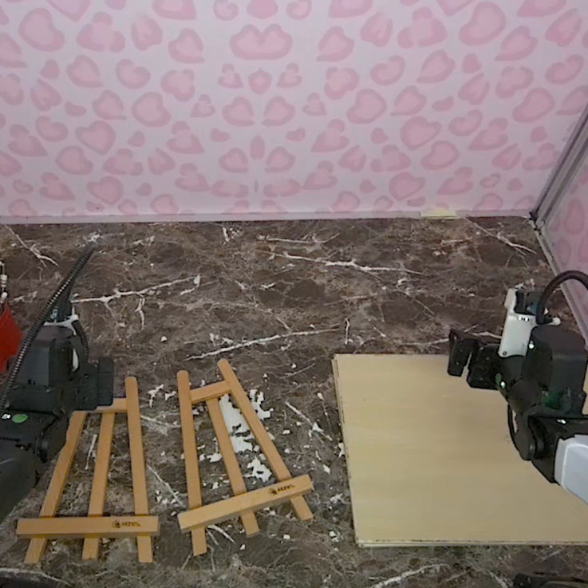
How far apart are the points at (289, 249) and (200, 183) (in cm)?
22.4
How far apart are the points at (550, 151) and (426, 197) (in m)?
0.242
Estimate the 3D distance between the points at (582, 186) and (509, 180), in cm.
13.0
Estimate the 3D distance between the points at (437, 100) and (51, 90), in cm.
68.8
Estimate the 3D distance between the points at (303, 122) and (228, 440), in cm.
58.4
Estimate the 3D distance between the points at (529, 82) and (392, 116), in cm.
23.4
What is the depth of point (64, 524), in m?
0.868
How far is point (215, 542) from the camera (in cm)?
83.6
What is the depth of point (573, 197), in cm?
118.5
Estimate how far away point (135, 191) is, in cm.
122.3
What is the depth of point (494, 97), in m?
1.068
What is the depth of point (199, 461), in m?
0.907
